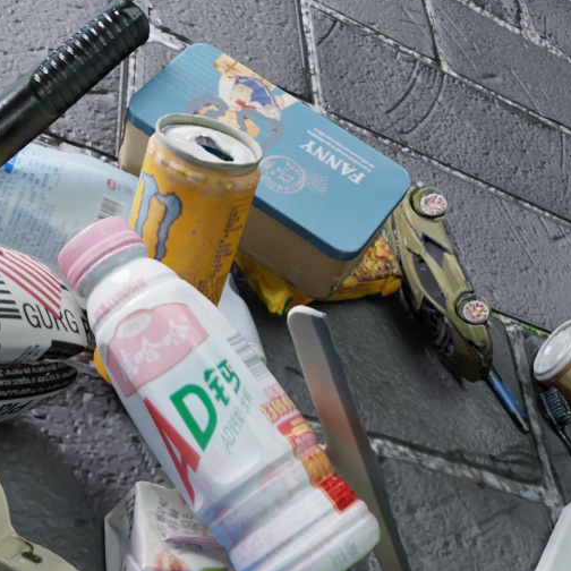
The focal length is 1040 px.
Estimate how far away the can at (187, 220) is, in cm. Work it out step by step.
Edges: (225, 123), (178, 276)
Physical size ≈ 8.4 cm
Size in the image = √((225 - 178)² + (276 - 123)²) = 160 px
Depth = focal length × physical size / size in the image = 1040 × 8.4 / 160 = 54.6 cm
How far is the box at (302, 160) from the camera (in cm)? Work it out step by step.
Edges: (136, 90), (369, 245)
Physical size ≈ 17.4 cm
Size in the image = √((369 - 136)² + (245 - 90)²) = 280 px
Depth = focal length × physical size / size in the image = 1040 × 17.4 / 280 = 64.6 cm
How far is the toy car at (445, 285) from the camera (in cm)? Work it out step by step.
Edges: (407, 192), (481, 380)
Physical size ≈ 14.4 cm
Size in the image = √((481 - 407)² + (380 - 192)²) = 202 px
Depth = focal length × physical size / size in the image = 1040 × 14.4 / 202 = 74.1 cm
